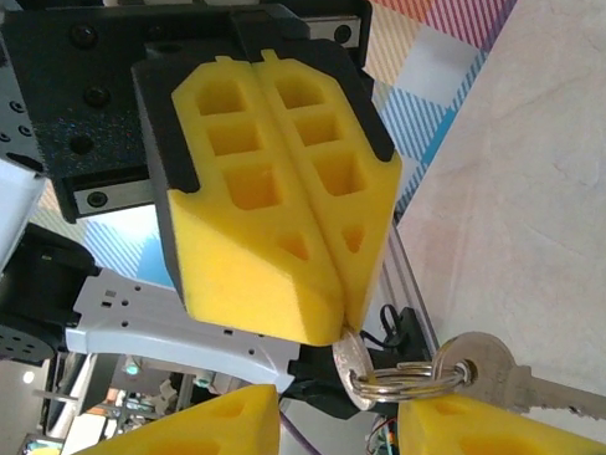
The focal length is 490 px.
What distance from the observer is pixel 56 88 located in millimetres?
122

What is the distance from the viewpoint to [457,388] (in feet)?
0.310

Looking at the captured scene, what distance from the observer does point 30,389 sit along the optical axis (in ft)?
11.502

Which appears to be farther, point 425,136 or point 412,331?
point 425,136

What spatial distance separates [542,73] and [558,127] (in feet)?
0.255

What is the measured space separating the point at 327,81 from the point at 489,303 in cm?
37.8

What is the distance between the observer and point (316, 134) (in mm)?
109

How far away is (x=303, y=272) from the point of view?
0.088 m

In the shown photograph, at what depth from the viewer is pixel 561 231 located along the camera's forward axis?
0.373m

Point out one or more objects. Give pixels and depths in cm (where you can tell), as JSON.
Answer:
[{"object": "small metal key", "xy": [353, 359], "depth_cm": 9.1}, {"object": "key ring", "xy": [404, 378]}]

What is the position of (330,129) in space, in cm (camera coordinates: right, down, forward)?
(0.6, -2.2, 11.0)

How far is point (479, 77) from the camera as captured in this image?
0.585 meters

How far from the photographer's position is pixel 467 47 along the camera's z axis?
2.069 ft

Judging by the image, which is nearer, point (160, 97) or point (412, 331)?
point (160, 97)

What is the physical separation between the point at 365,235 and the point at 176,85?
2.02 inches

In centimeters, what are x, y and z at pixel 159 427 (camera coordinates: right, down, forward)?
(-2.1, 3.0, 7.4)

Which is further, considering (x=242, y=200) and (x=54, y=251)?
(x=54, y=251)

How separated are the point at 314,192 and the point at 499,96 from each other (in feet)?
1.636
